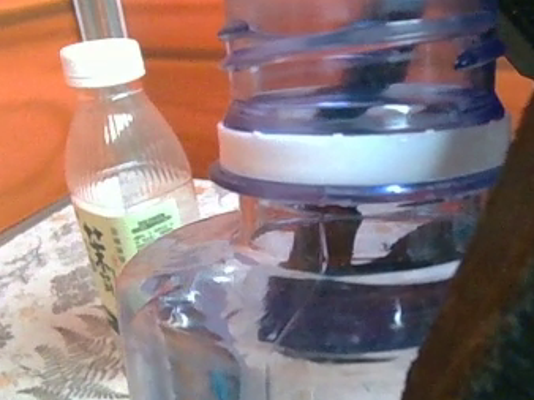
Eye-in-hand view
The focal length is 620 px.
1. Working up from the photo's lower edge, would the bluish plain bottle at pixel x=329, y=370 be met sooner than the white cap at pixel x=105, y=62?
yes
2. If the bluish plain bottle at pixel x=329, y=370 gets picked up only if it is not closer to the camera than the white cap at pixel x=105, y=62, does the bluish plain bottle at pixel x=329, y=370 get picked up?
no
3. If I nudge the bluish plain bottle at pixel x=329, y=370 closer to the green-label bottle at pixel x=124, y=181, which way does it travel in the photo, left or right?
left
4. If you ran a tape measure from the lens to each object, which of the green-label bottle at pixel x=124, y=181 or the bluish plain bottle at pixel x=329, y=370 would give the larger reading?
the green-label bottle
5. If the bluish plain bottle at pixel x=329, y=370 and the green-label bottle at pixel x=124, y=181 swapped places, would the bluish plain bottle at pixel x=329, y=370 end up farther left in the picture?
yes
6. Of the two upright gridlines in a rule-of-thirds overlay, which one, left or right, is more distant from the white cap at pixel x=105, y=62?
right
